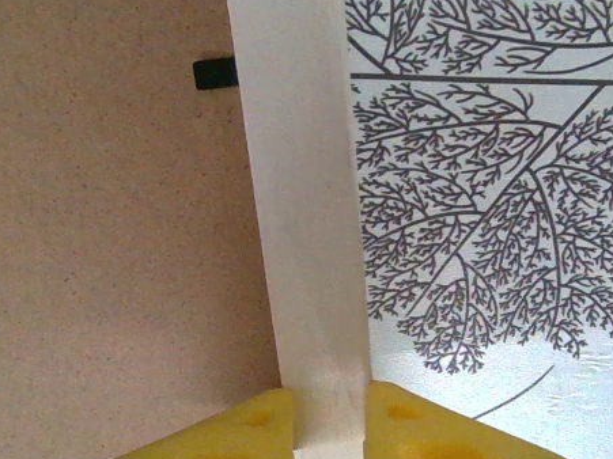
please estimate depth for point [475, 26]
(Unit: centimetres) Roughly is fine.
8 cm

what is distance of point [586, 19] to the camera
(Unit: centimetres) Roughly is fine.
8 cm

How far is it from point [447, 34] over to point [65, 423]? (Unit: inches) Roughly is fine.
4 in

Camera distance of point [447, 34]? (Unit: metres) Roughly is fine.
0.08 m

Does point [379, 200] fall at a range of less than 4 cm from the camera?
nope

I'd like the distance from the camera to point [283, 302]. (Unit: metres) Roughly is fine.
0.09 m

